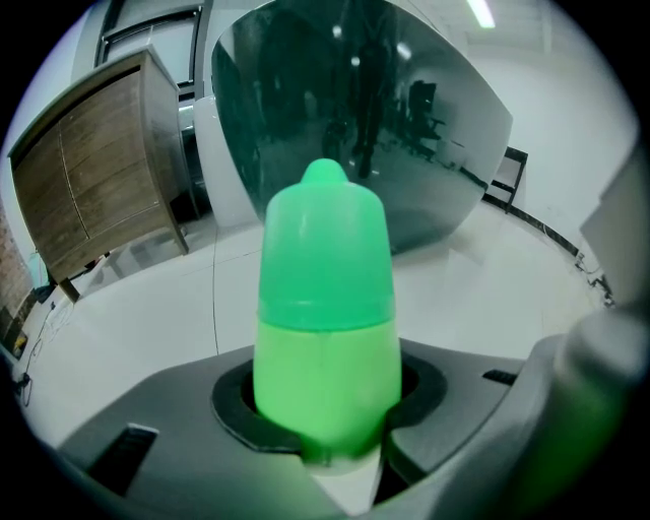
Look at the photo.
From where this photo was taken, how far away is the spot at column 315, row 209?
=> 6.4 centimetres.
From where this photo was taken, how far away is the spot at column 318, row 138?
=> 18.1 centimetres.
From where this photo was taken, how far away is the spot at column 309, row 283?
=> 6.4 centimetres.
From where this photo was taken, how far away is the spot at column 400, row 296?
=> 33.1 centimetres.
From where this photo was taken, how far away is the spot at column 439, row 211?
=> 38.0 centimetres.
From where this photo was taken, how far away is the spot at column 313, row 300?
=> 6.3 centimetres.
